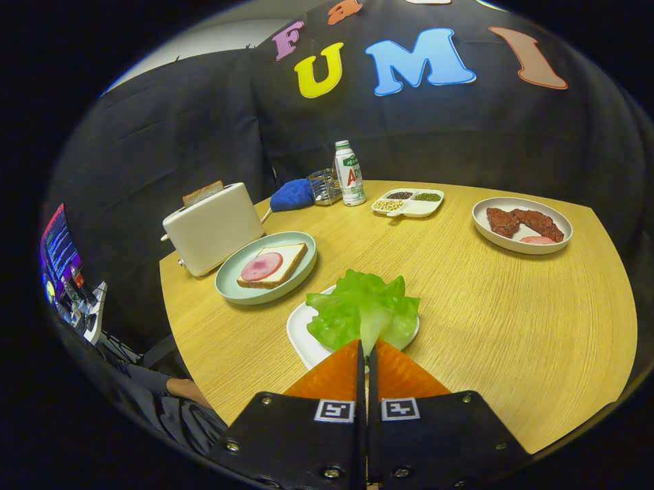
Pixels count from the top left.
Estimate the real-world distance between pixel (367,194) and pixel (290,152).
63.5 cm
Depth comparison between pixel (507,319) and pixel (290,152): which is farther?
pixel (290,152)
What distance separates pixel (433,131) from the camera?
53.5 cm
Tell me how far it is between pixel (268,151) and pixel (397,401).
141.2 cm
Range to pixel (367,194)?
68.1 cm
